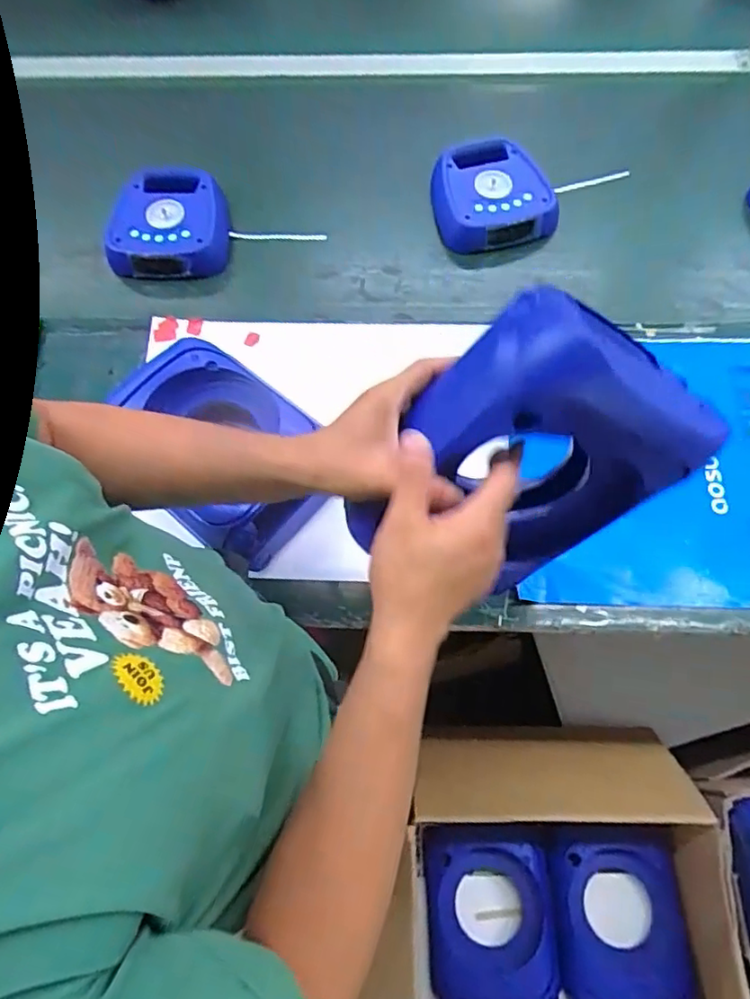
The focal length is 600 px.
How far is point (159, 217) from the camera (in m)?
0.779
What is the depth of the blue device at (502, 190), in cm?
83.7
